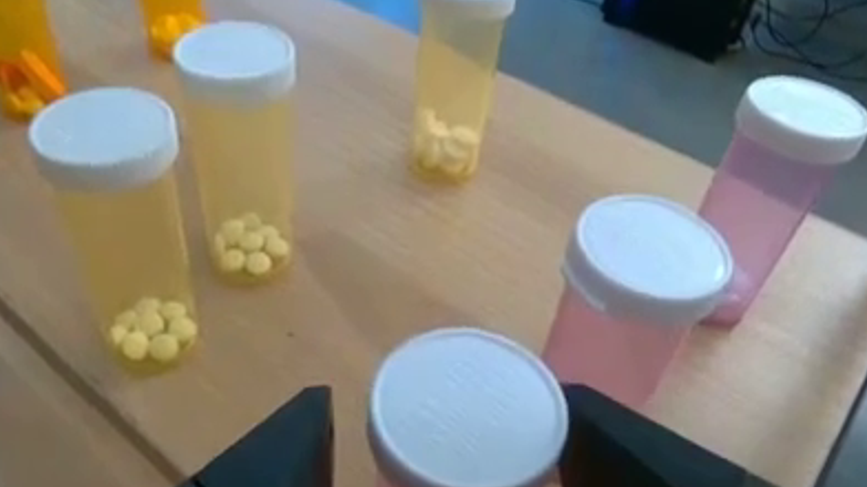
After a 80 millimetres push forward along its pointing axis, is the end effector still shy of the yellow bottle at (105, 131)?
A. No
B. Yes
A.
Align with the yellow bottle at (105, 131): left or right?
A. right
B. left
B.
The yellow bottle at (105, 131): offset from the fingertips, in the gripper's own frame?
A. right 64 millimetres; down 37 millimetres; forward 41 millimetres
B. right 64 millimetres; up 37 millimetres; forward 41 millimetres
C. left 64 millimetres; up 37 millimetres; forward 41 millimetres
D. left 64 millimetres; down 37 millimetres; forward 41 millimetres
C.
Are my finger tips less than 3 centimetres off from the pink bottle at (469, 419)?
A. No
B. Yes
B.
